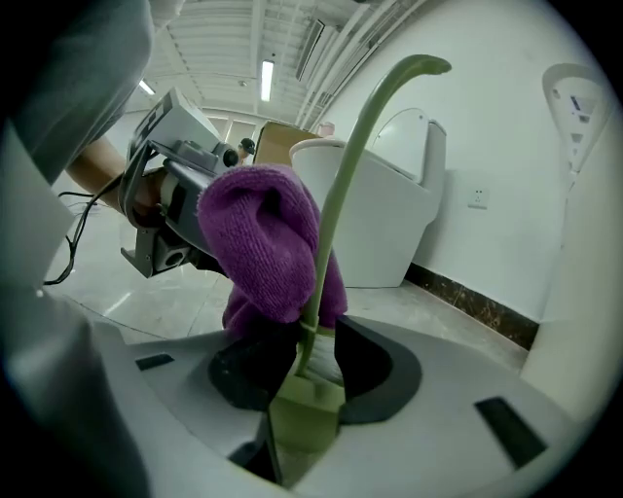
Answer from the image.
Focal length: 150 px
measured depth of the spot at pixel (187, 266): 13.3 inches
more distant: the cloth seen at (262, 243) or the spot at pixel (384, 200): the spot at pixel (384, 200)
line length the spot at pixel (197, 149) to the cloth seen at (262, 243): 4.3 inches
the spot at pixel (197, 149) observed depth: 3.3 inches
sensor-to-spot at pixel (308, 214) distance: 2.5 inches
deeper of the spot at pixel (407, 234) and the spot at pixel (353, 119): the spot at pixel (353, 119)
